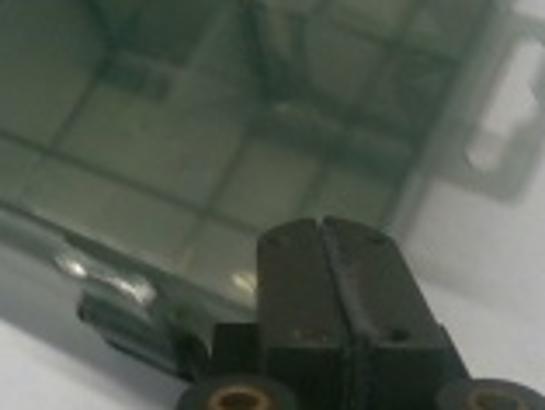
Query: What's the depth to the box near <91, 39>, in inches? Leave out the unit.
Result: 8
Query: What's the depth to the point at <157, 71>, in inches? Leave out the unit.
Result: 8
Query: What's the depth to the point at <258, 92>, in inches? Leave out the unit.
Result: 7
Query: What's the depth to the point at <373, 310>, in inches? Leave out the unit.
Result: 3
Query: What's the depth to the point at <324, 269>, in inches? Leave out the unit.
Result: 4
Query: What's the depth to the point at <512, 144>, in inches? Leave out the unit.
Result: 7
